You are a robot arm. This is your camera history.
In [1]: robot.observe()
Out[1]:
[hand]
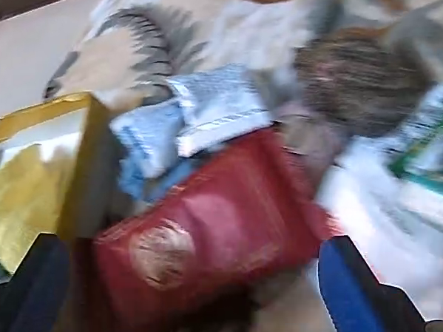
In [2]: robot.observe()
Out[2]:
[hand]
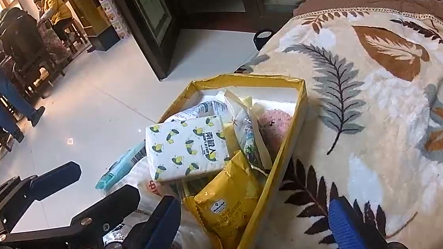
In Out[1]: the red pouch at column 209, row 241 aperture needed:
6.4 cm
